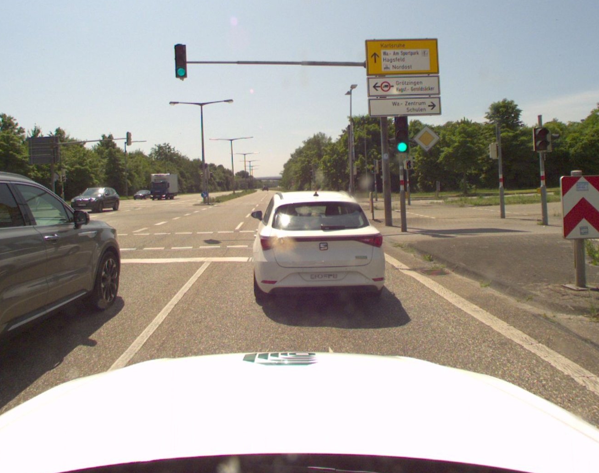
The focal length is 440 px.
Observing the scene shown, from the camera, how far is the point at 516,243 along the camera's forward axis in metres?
9.94

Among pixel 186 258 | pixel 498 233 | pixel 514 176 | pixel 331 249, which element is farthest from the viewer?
pixel 514 176

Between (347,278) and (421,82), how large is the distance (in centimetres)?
1230

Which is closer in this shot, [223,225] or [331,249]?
[331,249]

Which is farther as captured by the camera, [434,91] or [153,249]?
[434,91]

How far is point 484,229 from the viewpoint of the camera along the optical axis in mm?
13678

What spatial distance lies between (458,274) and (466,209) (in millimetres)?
17159

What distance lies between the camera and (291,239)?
527cm

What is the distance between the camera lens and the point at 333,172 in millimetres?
61643

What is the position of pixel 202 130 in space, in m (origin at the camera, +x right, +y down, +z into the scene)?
(-8.63, -9.24, 37.94)

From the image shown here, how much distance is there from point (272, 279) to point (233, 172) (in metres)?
64.3

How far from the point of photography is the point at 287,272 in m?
5.14

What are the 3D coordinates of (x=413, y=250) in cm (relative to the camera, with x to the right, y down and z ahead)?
(246, 27, 999)

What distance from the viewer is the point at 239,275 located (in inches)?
307

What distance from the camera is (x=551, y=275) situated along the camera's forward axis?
6.32 metres

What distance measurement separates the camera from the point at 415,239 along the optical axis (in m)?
11.9

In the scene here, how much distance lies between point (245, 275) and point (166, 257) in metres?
2.61

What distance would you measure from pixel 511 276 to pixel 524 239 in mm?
4710

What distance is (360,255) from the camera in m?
5.23

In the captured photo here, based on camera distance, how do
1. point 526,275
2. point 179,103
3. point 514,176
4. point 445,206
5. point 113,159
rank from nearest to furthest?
point 526,275
point 445,206
point 179,103
point 514,176
point 113,159

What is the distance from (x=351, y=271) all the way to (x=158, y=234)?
1061cm

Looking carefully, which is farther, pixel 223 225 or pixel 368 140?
pixel 368 140

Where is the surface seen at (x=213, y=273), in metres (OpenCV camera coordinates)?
(-1.54, 0.62, 7.85)
